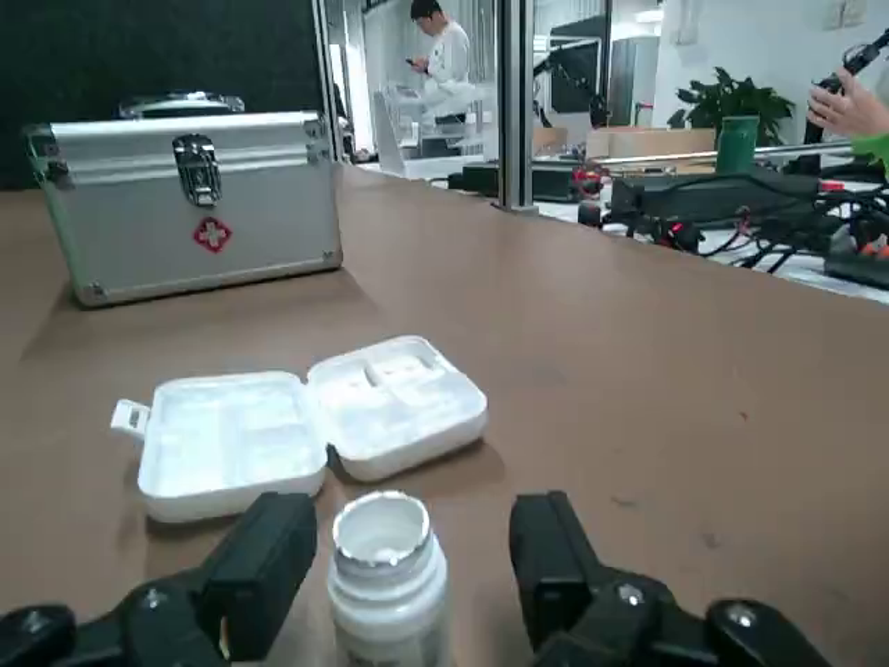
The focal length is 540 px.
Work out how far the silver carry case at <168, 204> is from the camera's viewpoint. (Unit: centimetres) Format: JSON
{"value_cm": 48}
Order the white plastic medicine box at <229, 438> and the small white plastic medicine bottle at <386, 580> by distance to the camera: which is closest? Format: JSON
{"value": "small white plastic medicine bottle"}
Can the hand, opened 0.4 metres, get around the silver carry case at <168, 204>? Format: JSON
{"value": true}
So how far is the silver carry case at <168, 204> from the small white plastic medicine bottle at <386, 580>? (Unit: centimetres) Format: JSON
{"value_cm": 46}
